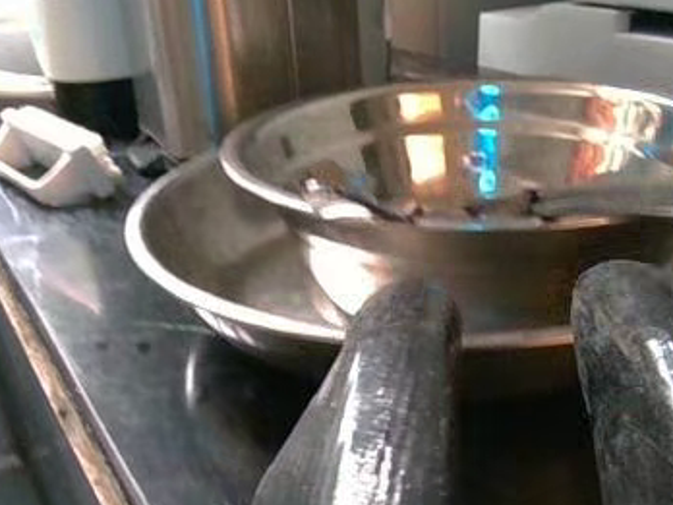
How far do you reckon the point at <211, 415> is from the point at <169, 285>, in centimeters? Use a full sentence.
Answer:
From the point at <211, 415> to the point at <169, 285> it is 3.4 centimeters.
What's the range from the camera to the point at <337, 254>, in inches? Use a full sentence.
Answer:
In camera coordinates, the point at <337, 254> has a depth of 7.8 inches.
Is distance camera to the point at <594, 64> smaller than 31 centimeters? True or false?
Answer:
False.
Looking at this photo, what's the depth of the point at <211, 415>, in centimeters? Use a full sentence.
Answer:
The depth of the point at <211, 415> is 18.8 centimeters.
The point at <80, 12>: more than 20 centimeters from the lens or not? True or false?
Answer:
True.
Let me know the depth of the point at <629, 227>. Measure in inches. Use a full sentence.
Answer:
The estimated depth of the point at <629, 227> from the camera is 6.5 inches.
